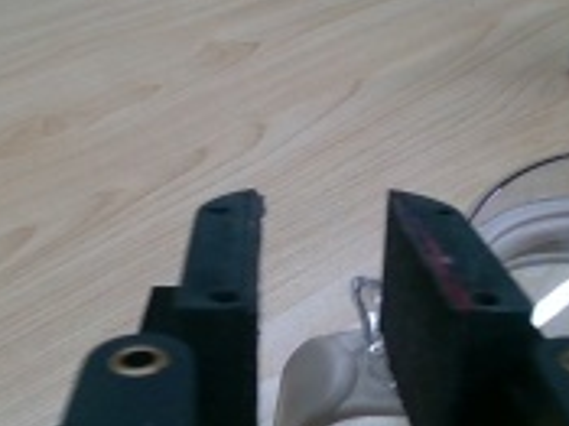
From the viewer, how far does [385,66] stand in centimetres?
37.8

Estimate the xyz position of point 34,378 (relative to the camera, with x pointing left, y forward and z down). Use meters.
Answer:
(0.082, 0.227, 0.054)

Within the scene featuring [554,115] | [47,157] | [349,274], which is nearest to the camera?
[349,274]

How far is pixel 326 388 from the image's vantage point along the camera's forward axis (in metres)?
0.113

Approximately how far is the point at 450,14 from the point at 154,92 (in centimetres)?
19.1

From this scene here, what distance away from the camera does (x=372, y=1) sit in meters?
0.434

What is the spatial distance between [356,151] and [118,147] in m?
0.108

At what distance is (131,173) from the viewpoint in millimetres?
304

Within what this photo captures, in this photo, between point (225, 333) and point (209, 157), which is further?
point (209, 157)

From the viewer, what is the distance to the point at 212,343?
0.077 m

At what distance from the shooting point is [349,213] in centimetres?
29.3

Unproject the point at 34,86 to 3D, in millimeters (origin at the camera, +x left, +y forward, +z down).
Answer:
(126, 350, -64)

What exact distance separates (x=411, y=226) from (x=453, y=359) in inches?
0.93

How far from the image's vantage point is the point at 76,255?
26.7 cm

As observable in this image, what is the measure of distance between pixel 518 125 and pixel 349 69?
90 millimetres

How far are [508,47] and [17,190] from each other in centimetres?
27.4

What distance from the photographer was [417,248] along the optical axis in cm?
9.0

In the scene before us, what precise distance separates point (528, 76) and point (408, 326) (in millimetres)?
320

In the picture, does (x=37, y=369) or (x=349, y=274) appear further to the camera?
(x=349, y=274)

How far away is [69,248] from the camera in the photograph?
270 mm

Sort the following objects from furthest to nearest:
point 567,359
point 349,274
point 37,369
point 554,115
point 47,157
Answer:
point 554,115 → point 47,157 → point 349,274 → point 37,369 → point 567,359

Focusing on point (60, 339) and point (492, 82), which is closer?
point (60, 339)

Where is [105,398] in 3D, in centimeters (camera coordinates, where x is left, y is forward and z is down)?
(1.7, 6.5, 1.7)
